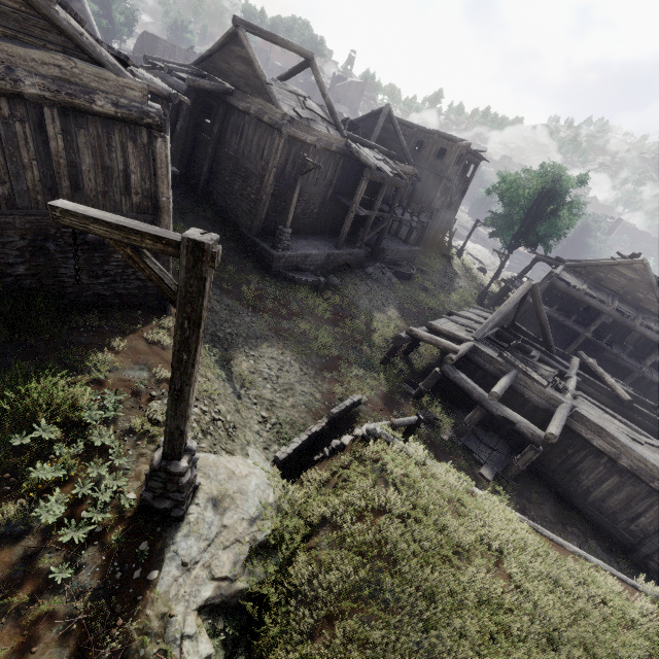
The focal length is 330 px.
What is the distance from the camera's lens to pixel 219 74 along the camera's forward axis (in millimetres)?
17969

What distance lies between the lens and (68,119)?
668cm

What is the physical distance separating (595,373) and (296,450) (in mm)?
19120

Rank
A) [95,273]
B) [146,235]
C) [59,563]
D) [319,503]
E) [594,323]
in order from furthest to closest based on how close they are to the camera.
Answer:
1. [594,323]
2. [95,273]
3. [319,503]
4. [59,563]
5. [146,235]

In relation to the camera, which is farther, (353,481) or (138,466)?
(353,481)

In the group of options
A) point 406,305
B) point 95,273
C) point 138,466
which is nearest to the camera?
point 138,466

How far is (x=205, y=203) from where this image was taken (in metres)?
19.1

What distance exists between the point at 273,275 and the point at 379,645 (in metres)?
15.4

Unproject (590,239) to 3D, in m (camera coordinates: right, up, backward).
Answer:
(50.28, 17.35, -63.47)

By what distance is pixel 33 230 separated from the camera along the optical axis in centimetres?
725

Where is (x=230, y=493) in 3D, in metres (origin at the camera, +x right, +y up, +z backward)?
(-1.88, -3.11, -6.24)

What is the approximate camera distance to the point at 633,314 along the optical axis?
985 inches

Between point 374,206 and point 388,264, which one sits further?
point 388,264

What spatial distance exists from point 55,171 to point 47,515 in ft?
21.6

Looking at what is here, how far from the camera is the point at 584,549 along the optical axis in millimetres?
12008

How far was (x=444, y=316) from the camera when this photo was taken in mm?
18938

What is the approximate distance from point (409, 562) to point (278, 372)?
833cm

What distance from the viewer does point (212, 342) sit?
40.1 ft

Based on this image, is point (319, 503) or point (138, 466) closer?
point (138, 466)

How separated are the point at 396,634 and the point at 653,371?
31580 mm

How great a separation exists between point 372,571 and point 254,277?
45.5 ft

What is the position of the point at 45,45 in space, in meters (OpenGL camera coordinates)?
(-5.17, 5.17, -6.00)

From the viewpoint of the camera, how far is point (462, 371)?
16.0 metres
